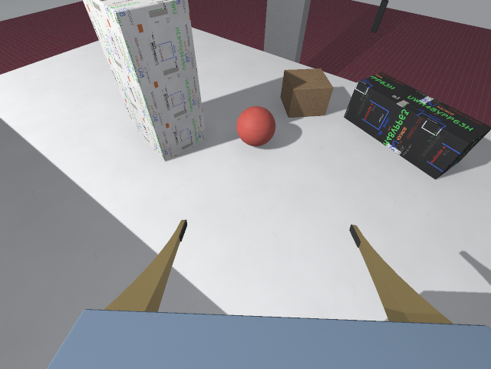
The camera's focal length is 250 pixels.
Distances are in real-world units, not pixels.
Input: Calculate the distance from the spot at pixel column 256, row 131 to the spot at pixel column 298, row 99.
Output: 133 millimeters
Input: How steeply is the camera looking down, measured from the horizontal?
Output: 51°
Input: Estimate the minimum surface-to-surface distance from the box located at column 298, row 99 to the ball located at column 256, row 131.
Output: 66 millimeters
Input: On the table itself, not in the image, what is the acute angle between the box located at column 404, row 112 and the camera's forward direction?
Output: 35°
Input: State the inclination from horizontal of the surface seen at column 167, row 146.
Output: 90°
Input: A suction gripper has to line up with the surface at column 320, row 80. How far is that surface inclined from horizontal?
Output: 0°
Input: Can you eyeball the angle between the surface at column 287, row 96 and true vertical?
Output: 0°
